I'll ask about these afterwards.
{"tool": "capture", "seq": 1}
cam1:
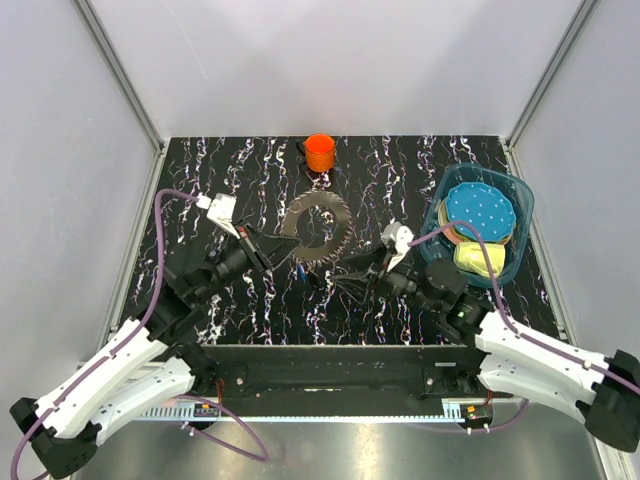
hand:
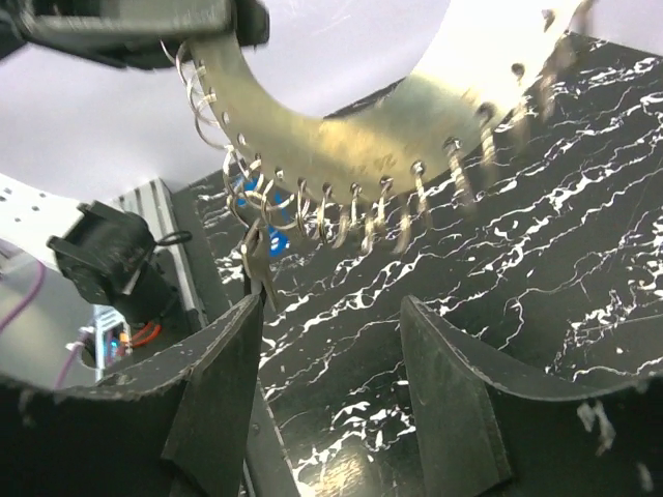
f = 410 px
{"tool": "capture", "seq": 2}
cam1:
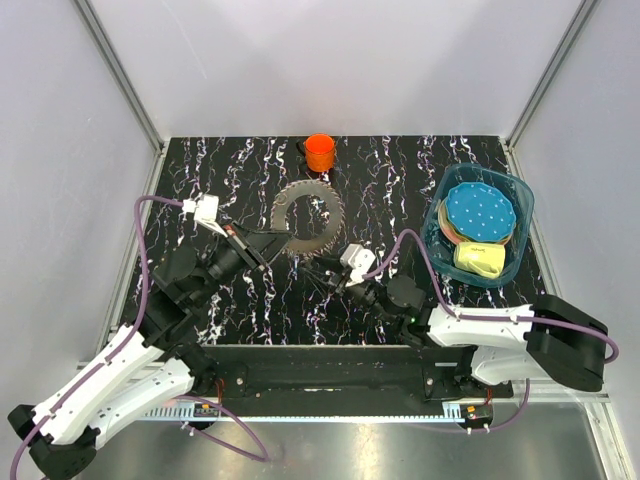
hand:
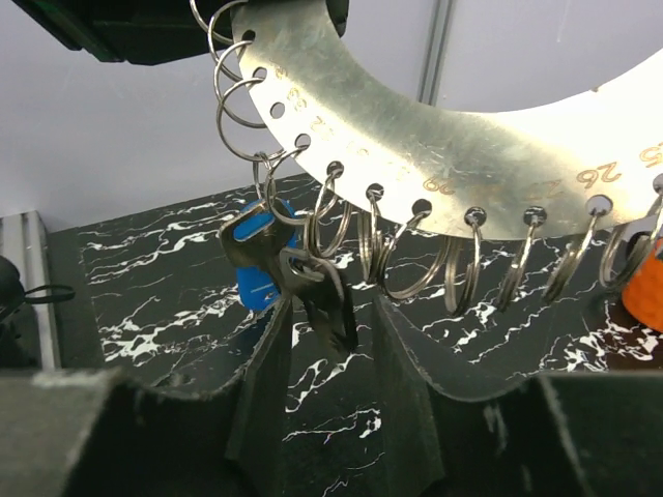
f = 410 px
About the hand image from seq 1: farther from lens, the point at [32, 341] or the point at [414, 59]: the point at [414, 59]
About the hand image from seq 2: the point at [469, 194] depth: 3.3 inches
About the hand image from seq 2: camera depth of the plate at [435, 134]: 3.4 inches
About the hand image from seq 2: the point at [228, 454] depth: 2.4 inches
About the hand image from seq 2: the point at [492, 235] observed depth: 3.3 inches
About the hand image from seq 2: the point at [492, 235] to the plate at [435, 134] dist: 1.0 inches
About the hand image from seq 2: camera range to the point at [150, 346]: 16.2 inches
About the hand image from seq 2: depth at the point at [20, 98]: 19.7 inches
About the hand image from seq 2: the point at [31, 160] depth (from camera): 21.5 inches
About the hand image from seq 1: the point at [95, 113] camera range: 24.4 inches
